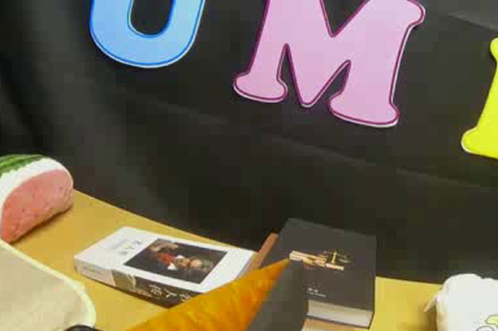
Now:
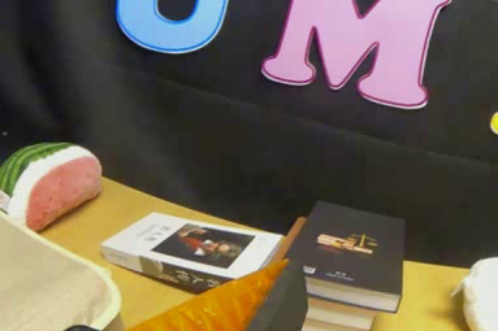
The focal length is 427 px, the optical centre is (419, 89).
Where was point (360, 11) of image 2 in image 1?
[333, 29]
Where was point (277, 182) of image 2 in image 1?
[246, 199]
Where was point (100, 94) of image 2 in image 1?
[72, 106]
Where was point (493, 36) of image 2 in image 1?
[464, 56]
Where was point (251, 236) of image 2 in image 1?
[223, 252]
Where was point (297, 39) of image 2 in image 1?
[269, 56]
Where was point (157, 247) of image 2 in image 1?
[130, 261]
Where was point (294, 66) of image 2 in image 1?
[266, 83]
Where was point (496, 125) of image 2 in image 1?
[466, 143]
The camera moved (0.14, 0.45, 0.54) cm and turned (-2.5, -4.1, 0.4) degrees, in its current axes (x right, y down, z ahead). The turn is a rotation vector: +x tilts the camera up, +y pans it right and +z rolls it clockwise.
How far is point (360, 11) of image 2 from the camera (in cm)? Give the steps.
Match in image 1: (333, 29)
Lens distortion: too large to triangulate
Depth ≈ 88.8 cm
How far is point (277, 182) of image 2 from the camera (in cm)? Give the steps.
Match in image 1: (246, 199)
Lens distortion: too large to triangulate
Depth ≈ 88.9 cm
